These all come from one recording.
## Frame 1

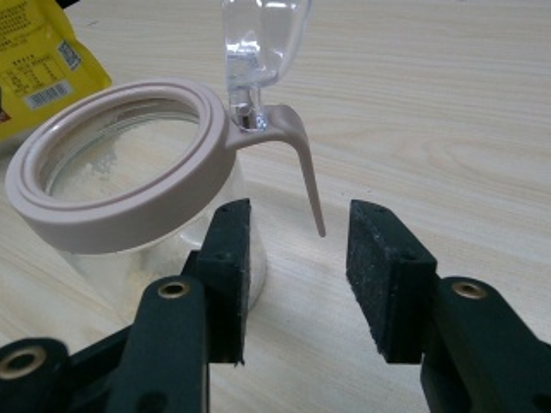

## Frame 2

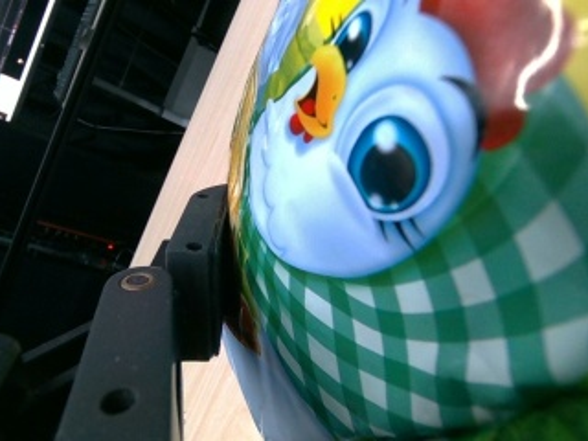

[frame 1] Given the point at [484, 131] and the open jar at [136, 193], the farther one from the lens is the point at [484, 131].
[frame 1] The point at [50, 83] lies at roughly 28.0 centimeters from the camera.
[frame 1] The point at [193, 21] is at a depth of 44.5 centimeters.
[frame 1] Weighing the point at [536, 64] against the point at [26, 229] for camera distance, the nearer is the point at [26, 229].
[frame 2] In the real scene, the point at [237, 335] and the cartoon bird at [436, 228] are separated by 5.5 centimeters, point to point.
